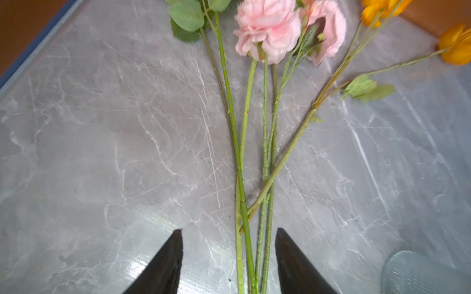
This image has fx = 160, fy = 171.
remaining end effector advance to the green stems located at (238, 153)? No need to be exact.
5 in in the pointing direction.
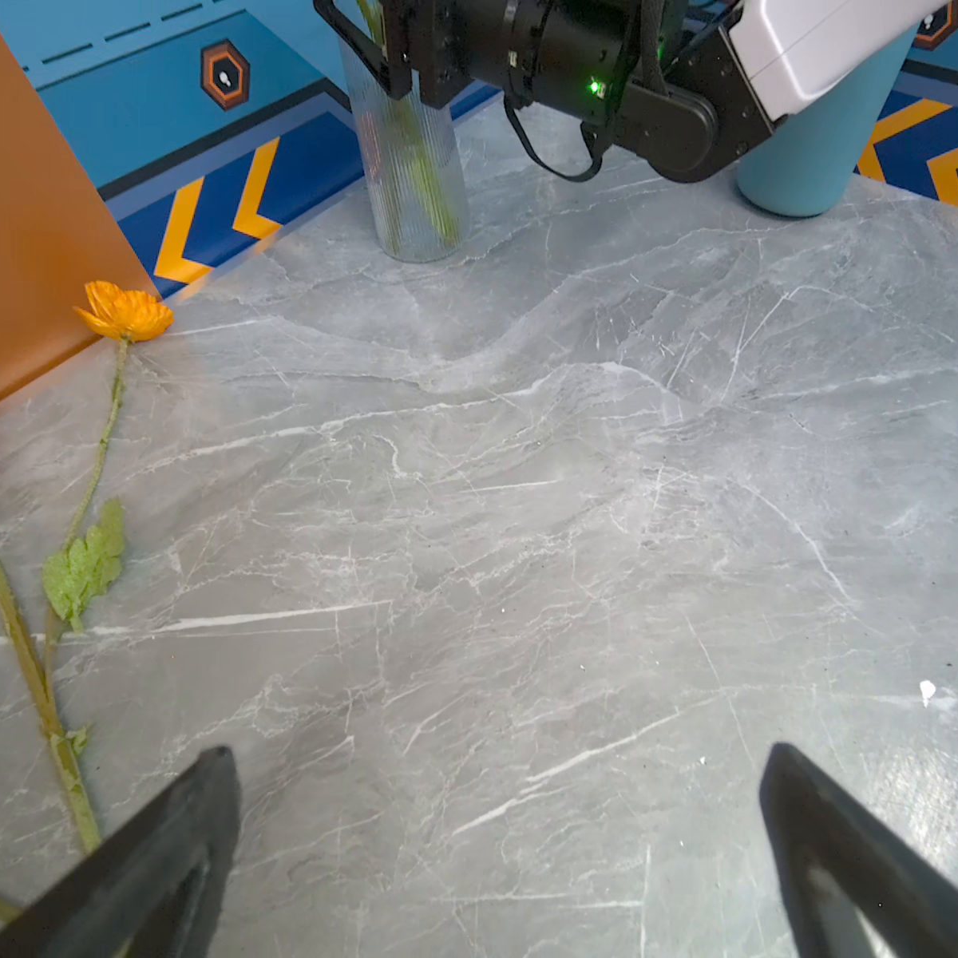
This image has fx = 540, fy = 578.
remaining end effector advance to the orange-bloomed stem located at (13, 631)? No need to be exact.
7 in in the pointing direction.
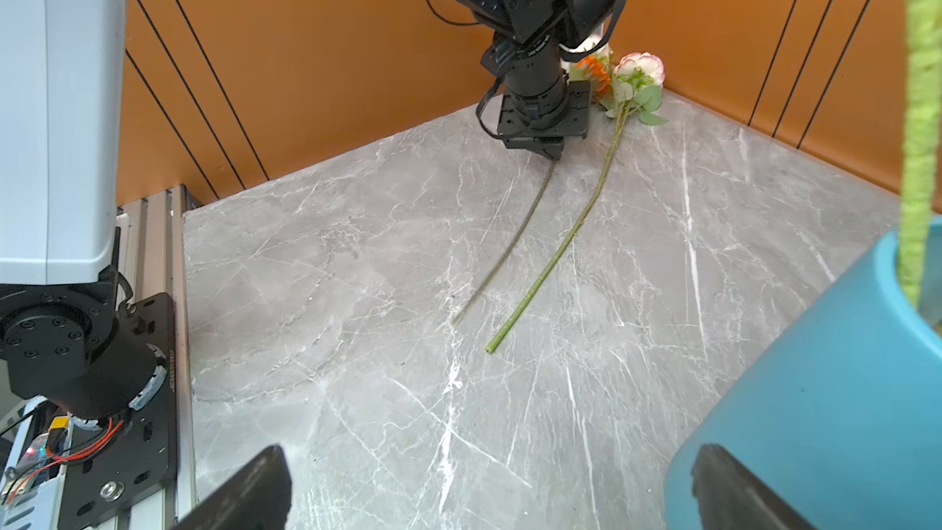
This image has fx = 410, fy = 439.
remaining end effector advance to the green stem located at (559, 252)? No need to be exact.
12 in in the pointing direction.
